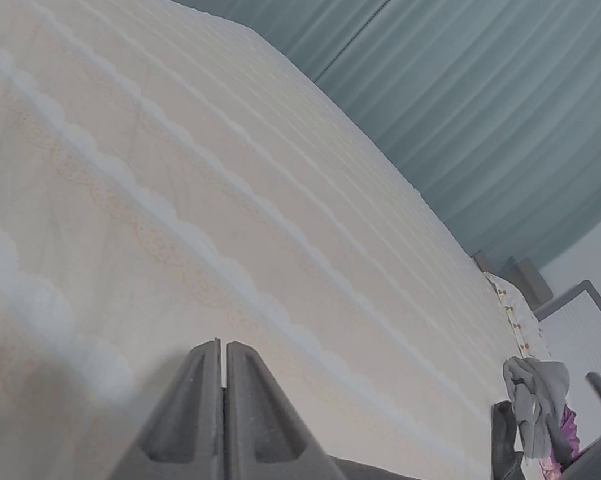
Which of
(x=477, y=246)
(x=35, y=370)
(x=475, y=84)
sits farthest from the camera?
(x=477, y=246)

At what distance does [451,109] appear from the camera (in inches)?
49.64

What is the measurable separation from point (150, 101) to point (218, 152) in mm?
67

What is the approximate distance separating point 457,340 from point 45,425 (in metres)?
0.47

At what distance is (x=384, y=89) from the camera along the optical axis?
4.116ft

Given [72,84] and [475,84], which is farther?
[475,84]

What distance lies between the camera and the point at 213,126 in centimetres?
23.6

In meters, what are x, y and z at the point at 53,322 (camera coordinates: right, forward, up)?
(-0.080, 0.075, -0.031)

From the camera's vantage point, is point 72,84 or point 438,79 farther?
point 438,79

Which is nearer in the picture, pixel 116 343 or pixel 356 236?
pixel 116 343

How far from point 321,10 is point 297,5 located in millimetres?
110

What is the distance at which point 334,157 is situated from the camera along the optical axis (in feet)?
1.53

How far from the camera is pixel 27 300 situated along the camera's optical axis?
0.07 metres

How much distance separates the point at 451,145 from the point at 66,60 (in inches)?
60.76

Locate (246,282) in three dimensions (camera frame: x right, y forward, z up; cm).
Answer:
(-2.9, 16.0, -2.4)

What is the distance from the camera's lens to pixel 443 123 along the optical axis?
130.2cm

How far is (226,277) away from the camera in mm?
151

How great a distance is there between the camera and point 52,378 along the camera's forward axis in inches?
2.63

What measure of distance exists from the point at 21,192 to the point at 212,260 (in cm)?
9.7

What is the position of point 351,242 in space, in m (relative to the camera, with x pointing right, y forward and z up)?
(0.051, 0.305, -0.003)

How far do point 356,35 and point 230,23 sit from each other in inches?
26.65

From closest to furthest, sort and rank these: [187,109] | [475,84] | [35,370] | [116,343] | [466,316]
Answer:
[35,370], [116,343], [187,109], [466,316], [475,84]

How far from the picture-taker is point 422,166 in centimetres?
142.5
